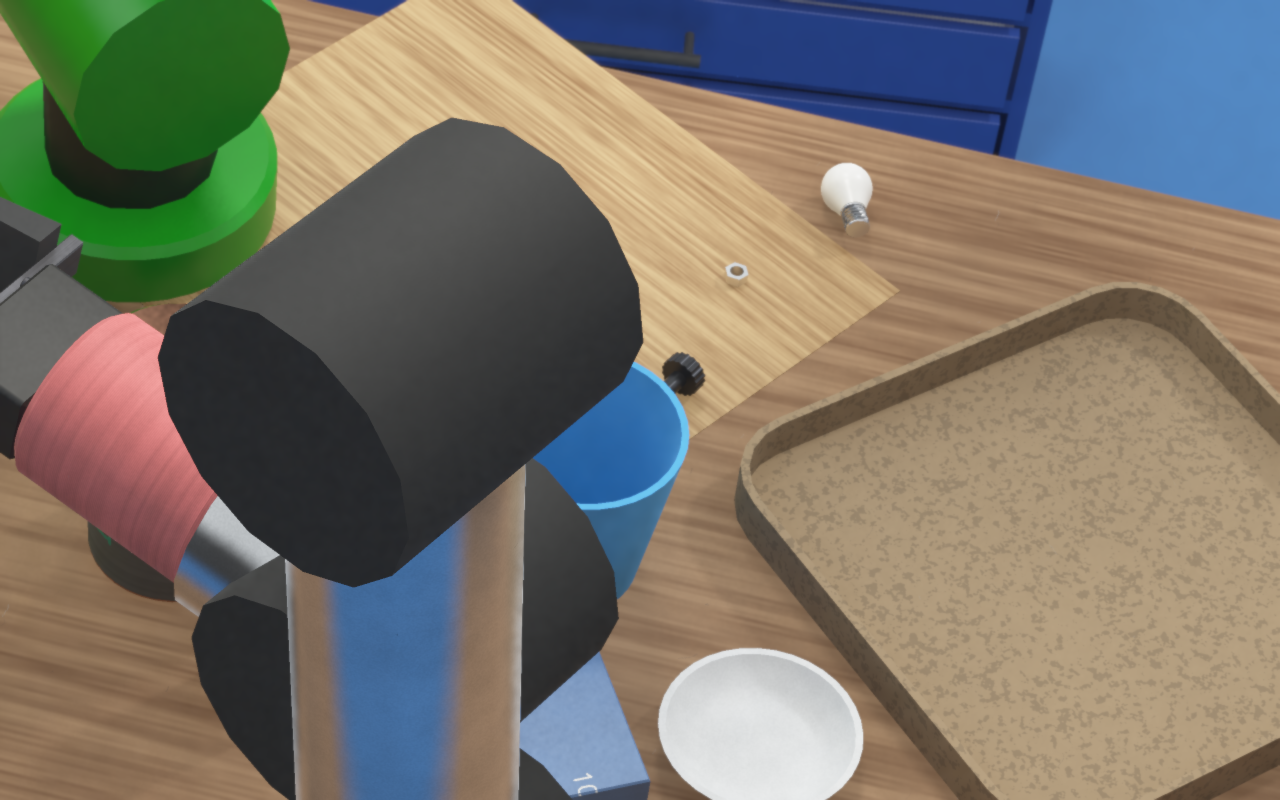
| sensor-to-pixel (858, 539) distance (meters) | 1.60 |
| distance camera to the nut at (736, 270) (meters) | 1.70 |
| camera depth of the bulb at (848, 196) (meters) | 1.72 |
